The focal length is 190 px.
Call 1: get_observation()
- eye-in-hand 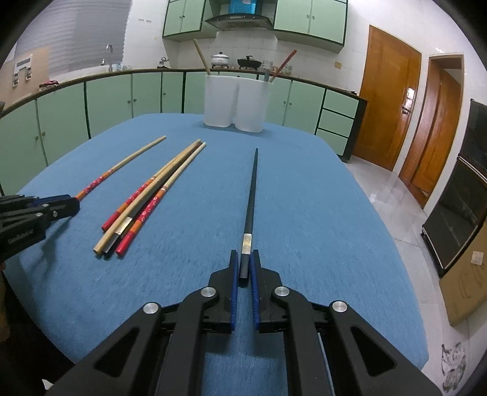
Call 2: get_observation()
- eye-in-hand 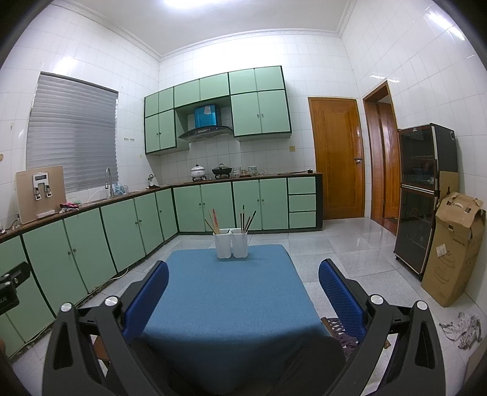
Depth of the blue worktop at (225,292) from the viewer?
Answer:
59 cm.
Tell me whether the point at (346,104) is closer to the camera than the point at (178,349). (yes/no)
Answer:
No.
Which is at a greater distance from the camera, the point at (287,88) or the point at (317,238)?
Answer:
The point at (287,88) is the farther one.
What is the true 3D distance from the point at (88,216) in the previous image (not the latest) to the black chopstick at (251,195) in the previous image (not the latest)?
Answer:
That's roughly 17 cm.
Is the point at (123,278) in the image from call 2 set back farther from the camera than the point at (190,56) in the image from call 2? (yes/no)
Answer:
No.
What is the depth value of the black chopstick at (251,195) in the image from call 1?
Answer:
It's roughly 19 cm from the lens.
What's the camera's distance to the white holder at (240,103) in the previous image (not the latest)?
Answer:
About 36 cm from the camera.
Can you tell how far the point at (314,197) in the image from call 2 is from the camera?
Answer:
It's 235 cm away.
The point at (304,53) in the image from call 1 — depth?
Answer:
I'd estimate 169 cm.
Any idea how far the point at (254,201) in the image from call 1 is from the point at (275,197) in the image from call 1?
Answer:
Around 3 cm.
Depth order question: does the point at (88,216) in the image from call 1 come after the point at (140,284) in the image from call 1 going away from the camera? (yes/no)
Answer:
Yes.
